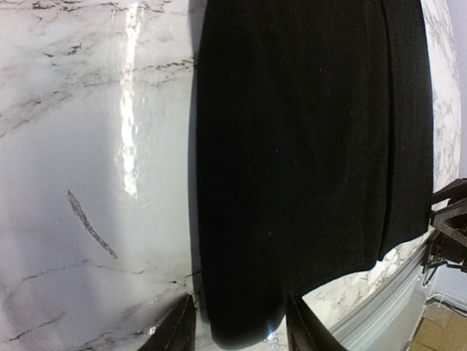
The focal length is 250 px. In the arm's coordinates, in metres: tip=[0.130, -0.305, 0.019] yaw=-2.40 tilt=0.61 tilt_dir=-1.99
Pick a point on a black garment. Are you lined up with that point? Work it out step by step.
Black garment: at (315, 159)
Going straight down, the gripper lands at: (229, 297)
Offset right in the picture ≈ 0.050 m
Offset up in the picture ≈ 0.056 m
Picture right, in the arm's axes = (cos(yaw), sin(yaw)) = (cos(-2.40), sin(-2.40)) = (-0.737, -0.675)
Picture up, in the arm's axes = (-sin(yaw), cos(yaw)) = (0.675, -0.737)
Move = offset right × picture right + offset up × picture up = 0.050 × (-0.737, -0.675) + 0.056 × (0.675, -0.737) = (0.001, -0.075) m
Target = tip + move = (0.130, -0.305) + (0.001, -0.075) = (0.131, -0.380) m
Distance to move = √(0.001² + (-0.075)²) = 0.075 m
Lined up (within 0.02 m)? 0.075 ≥ 0.02, so no
